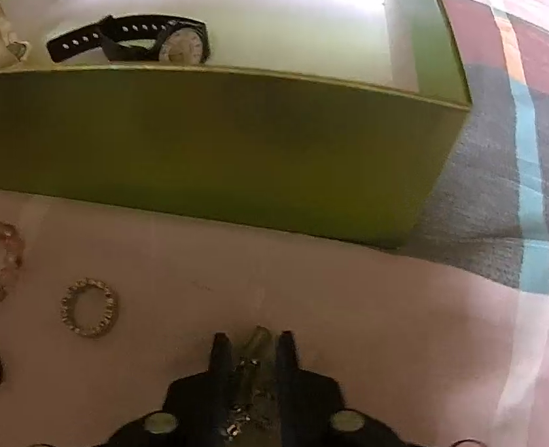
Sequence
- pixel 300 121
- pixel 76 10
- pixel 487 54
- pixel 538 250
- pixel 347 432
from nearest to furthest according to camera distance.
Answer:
pixel 347 432
pixel 300 121
pixel 538 250
pixel 487 54
pixel 76 10

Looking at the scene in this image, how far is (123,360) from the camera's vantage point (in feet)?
0.404

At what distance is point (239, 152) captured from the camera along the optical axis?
11.7 cm

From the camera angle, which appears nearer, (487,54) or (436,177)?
(436,177)

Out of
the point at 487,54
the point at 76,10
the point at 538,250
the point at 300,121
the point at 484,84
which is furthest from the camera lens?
the point at 76,10

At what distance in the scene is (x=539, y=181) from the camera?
0.555 ft

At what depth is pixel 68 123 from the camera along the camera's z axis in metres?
0.115

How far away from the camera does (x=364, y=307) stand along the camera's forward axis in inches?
5.29

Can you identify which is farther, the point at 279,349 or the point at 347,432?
the point at 279,349

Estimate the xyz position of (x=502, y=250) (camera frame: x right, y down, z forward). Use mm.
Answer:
(93, 10, 145)

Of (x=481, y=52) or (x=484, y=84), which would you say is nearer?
(x=484, y=84)

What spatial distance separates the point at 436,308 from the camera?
5.24 inches

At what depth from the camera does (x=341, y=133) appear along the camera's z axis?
0.104 metres

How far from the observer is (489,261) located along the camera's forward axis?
0.142 m

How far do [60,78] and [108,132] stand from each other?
0.080 ft

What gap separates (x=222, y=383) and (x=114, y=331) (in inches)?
2.14

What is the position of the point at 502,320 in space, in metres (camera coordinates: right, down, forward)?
(0.086, 0.035, 0.130)

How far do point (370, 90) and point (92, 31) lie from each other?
0.199 metres

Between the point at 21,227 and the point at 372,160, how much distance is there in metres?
0.143

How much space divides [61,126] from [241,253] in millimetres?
77

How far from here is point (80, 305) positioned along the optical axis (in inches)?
5.21

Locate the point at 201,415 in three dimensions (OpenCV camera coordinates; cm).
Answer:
(-1.6, 4.2, 8.1)

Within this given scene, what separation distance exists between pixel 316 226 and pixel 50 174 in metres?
0.106
